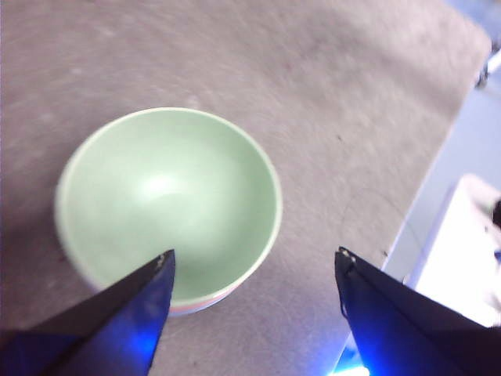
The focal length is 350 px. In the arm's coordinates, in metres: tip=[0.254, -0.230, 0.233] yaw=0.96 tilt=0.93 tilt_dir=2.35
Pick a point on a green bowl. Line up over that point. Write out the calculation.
Green bowl: pixel (168, 207)
Going straight down, the gripper lands at: (196, 353)
Error right in the image ≈ -0.040 m
Error up in the image ≈ 0.122 m
Image right, in the arm's axes = (cos(yaw), sin(yaw)) = (cos(0.96), sin(0.96)) = (0.574, 0.819)
Image up, in the arm's axes = (-sin(yaw), cos(yaw)) = (-0.819, 0.574)
Move = error right × image right + error up × image up = -0.040 × (0.574, 0.819) + 0.122 × (-0.819, 0.574) = (-0.123, 0.037) m
New position = tip + move = (0.254, -0.230) + (-0.123, 0.037) = (0.131, -0.193) m
Length of the move = √((-0.123)² + 0.037²) = 0.128 m
Lined up already (within 0.02 m)? 0.128 ≥ 0.02, so no
